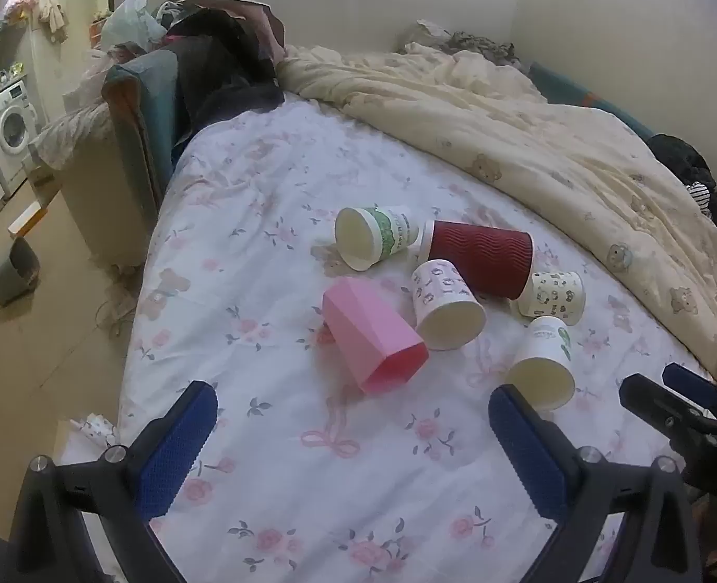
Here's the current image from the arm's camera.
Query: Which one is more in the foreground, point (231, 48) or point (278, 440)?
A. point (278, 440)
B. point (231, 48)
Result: A
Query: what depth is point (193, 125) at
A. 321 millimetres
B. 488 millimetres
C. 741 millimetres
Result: B
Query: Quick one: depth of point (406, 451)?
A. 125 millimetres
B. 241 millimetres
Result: B
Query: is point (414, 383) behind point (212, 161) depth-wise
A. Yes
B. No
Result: B
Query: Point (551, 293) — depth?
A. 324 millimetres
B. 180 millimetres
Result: A
